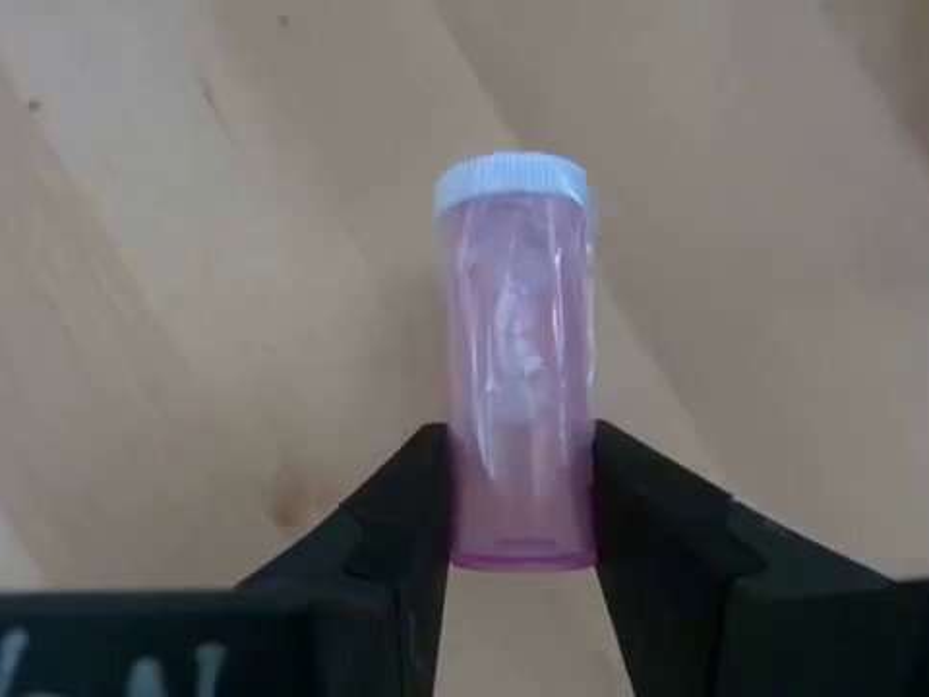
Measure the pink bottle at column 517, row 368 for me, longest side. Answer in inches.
approx. 2.4 in
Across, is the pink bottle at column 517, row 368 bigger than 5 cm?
no
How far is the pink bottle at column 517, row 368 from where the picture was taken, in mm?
approx. 93 mm
